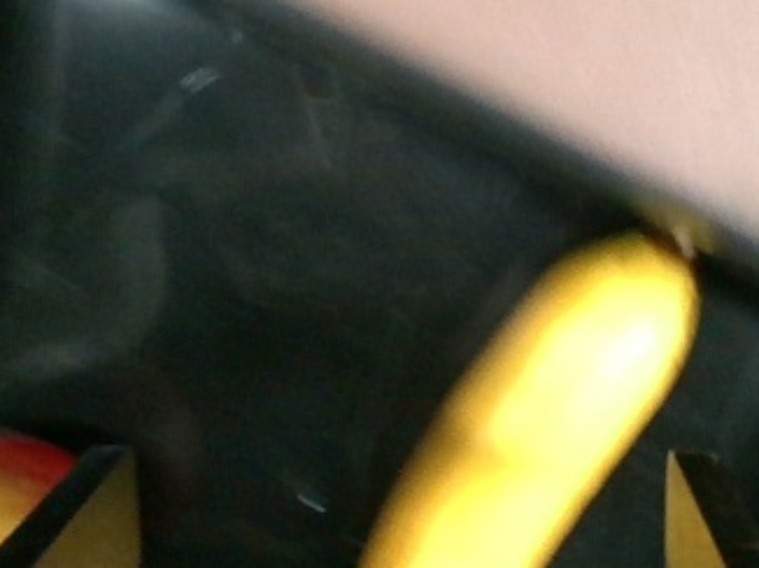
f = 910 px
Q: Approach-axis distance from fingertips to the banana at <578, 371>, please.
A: I'd say 46 mm.
